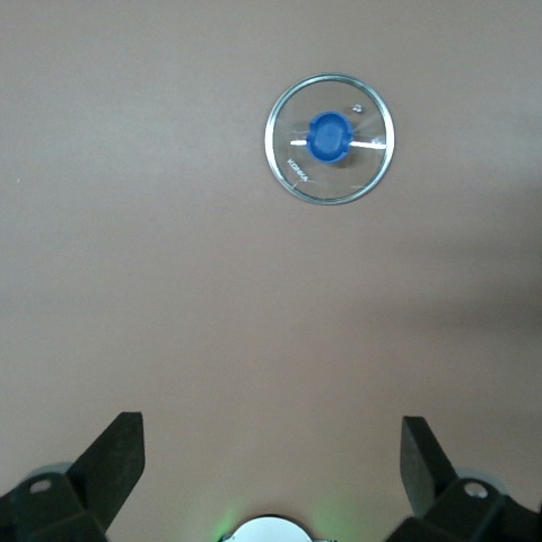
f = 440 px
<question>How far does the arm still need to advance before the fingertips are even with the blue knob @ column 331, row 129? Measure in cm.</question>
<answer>38.8 cm along the approach axis.</answer>
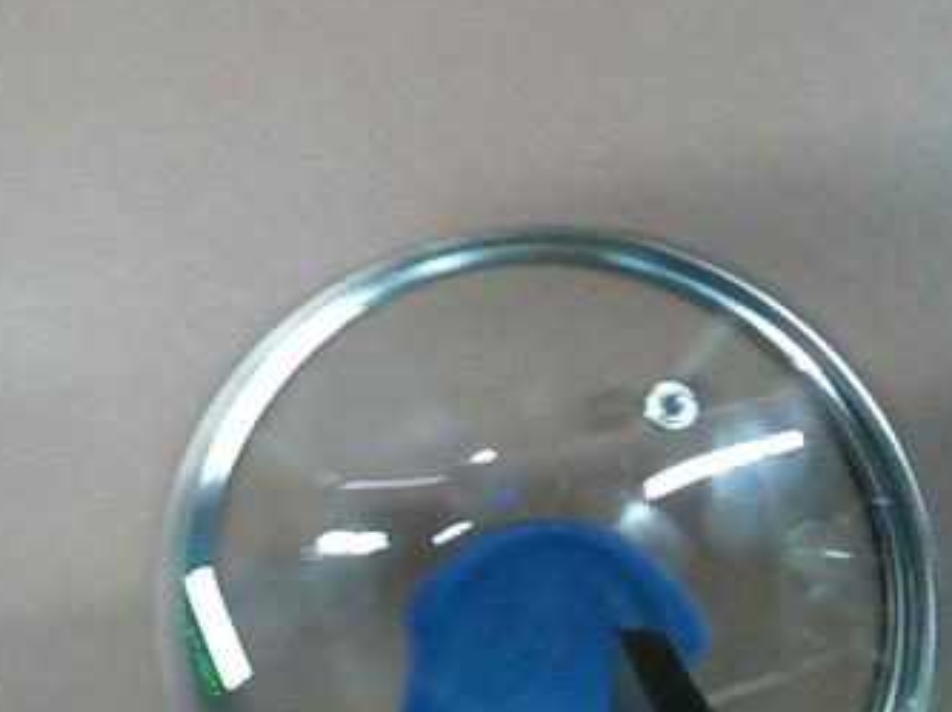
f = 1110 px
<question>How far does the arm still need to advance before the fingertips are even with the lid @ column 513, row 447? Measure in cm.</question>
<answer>8.9 cm along the approach axis.</answer>
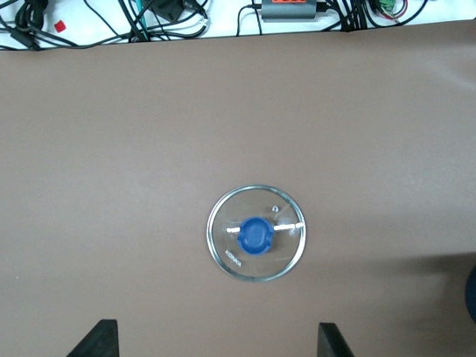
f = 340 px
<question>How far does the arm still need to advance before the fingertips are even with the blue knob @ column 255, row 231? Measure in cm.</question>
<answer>37.4 cm along the approach axis.</answer>
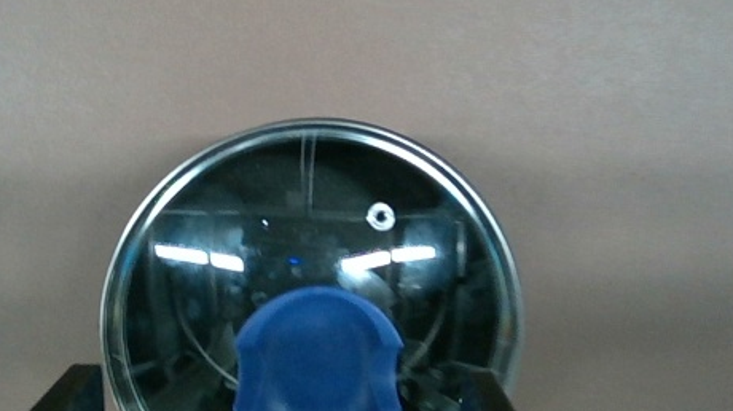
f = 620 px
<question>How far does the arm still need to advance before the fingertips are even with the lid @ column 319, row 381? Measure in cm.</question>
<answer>4.0 cm along the approach axis.</answer>
